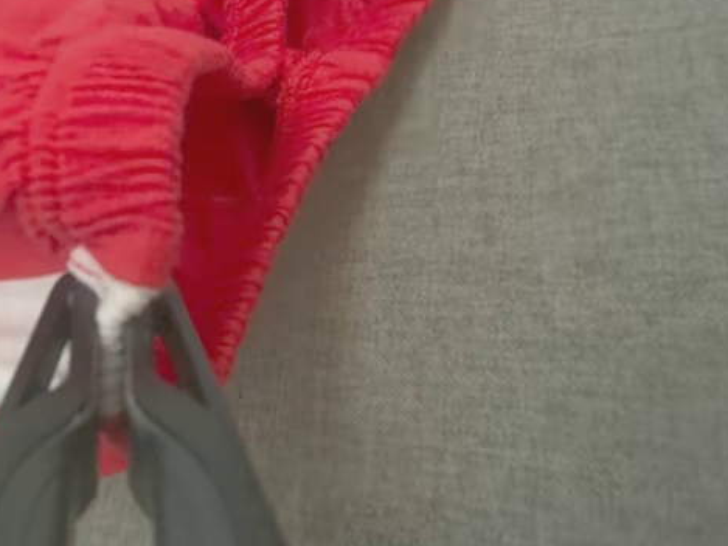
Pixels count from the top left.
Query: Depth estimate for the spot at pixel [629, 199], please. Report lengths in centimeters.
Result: About 15.5 cm
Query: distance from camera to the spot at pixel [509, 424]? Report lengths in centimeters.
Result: About 14.0 cm
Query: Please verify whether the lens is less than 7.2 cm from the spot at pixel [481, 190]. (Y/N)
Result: N
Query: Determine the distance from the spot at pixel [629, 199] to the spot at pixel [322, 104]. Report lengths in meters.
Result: About 0.059 m
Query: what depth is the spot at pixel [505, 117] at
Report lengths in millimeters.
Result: About 171 mm
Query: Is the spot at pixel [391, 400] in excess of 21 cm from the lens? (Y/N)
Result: N
